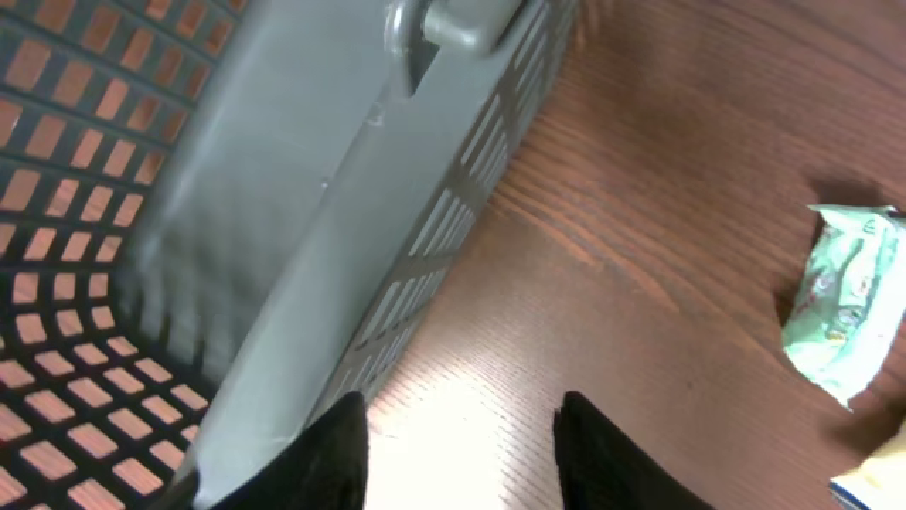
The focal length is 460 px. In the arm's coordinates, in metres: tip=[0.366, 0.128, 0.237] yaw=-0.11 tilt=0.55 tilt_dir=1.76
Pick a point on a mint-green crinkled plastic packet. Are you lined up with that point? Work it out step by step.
Mint-green crinkled plastic packet: pixel (851, 299)
Going straight down, the gripper lands at: (512, 324)
Offset right in the image ≈ 0.199 m
Offset up in the image ≈ 0.022 m
Image right, in the arm's axes = (cos(yaw), sin(yaw)) = (cos(-0.11), sin(-0.11)) = (0.994, -0.110)
Image up, in the arm's axes = (-sin(yaw), cos(yaw)) = (0.110, 0.994)
Move = offset right · image right + offset up · image up = 0.199 · (0.994, -0.110) + 0.022 · (0.110, 0.994) = (0.200, 0.000) m
Goal = tip + move = (0.366, 0.128) + (0.200, 0.000) = (0.566, 0.128) m
Length of the move = √(0.200² + 0.000²) = 0.200 m
Lined up (within 0.02 m)? 0.200 ≥ 0.02, so no
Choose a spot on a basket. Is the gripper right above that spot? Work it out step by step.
Basket: pixel (256, 148)
Going straight down, the gripper lands at: (512, 324)
Offset right in the image ≈ -0.195 m
Offset up in the image ≈ 0.132 m
Image right, in the arm's axes = (cos(yaw), sin(yaw)) = (cos(-0.11), sin(-0.11)) = (0.994, -0.110)
Image up, in the arm's axes = (-sin(yaw), cos(yaw)) = (0.110, 0.994)
Move = offset right · image right + offset up · image up = -0.195 · (0.994, -0.110) + 0.132 · (0.110, 0.994) = (-0.179, 0.153) m
Goal = tip + move = (0.366, 0.128) + (-0.179, 0.153) = (0.187, 0.281) m
Length of the move = √((-0.179)² + 0.153²) = 0.235 m
Lined up (within 0.02 m)? 0.235 ≥ 0.02, so no
